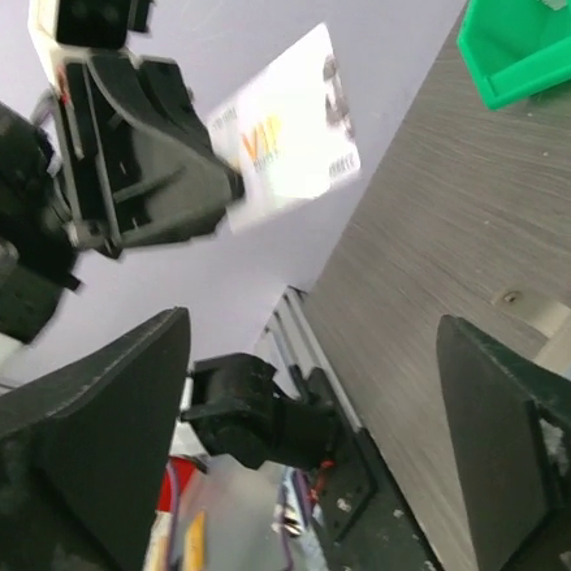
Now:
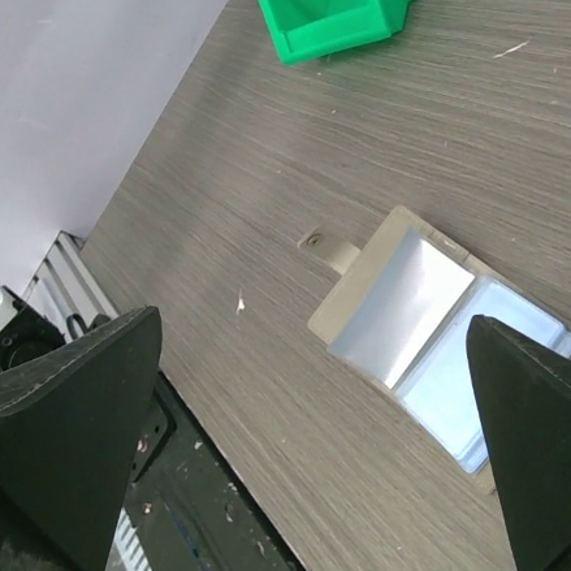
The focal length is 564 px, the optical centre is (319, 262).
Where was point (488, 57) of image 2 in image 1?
out of view
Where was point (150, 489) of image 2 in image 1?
[350, 552]
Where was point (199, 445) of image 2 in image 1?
[399, 513]
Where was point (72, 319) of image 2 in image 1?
[293, 369]
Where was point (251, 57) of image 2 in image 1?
[460, 107]
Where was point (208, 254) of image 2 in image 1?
[414, 310]
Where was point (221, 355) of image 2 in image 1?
[423, 418]
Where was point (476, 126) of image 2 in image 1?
out of view
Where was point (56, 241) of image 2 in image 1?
[284, 295]
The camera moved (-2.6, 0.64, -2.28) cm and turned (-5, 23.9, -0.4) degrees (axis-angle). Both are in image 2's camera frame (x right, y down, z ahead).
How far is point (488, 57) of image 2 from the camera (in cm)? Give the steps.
Match in image 1: out of view, so can't triangulate
Depth by eye ≈ 41.0 cm
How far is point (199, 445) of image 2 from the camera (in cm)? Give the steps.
Match in image 1: (399, 513)
Lens distortion: small
Corrected for the turn = (399, 513) rotated by (5, -23.9, 0.4) degrees = (159, 462)
Shift in x = 159 - 199 = -40 px
Pixels from centre = 159 - 319 = -160 px
Depth = (focal length * move right - pixels from centre * move ahead) / shift = (564 * (-2.6) - (-160) * (-2.28)) / (-40) = (-1466.4 - 364.8) / (-40) = -1831.2 / (-40) = 45.8 cm
